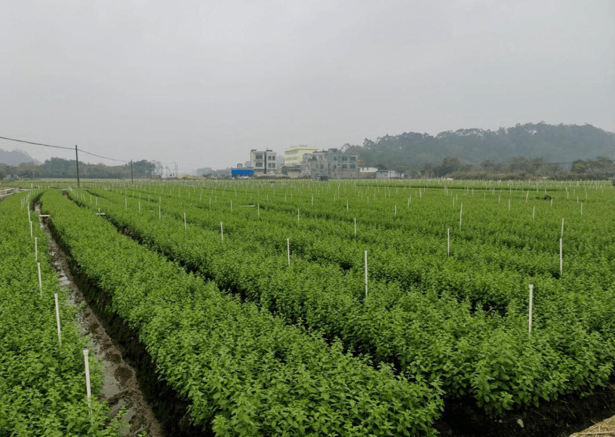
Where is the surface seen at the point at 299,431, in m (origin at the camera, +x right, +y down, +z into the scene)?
(-0.10, 2.84, 5.04)

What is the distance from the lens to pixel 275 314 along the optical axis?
32.7 feet

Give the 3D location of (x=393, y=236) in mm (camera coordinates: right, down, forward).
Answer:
(4288, 897, 18859)

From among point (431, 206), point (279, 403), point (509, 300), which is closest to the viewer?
point (279, 403)

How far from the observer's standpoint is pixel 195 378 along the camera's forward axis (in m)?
6.66

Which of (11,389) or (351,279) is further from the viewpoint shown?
(351,279)

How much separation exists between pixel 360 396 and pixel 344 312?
11.7 feet

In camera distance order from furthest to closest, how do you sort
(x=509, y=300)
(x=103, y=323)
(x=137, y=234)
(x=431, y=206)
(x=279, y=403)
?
(x=431, y=206) > (x=137, y=234) > (x=103, y=323) > (x=509, y=300) > (x=279, y=403)

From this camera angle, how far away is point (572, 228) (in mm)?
19281

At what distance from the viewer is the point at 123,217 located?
2650 centimetres

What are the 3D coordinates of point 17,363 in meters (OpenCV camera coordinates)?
(-5.32, 2.64, 6.91)

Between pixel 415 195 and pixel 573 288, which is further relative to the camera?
pixel 415 195

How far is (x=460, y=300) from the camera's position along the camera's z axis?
443 inches

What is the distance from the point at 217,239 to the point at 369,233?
779 cm

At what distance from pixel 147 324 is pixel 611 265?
1468 cm

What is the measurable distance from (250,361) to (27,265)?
37.5 feet

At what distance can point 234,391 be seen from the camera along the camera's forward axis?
20.4 ft

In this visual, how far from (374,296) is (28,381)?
747 cm

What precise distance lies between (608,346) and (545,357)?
6.31 feet

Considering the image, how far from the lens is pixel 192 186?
7419cm

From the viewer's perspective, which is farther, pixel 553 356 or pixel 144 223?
pixel 144 223

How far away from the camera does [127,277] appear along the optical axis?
1191cm

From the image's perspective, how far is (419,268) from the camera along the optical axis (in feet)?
41.7
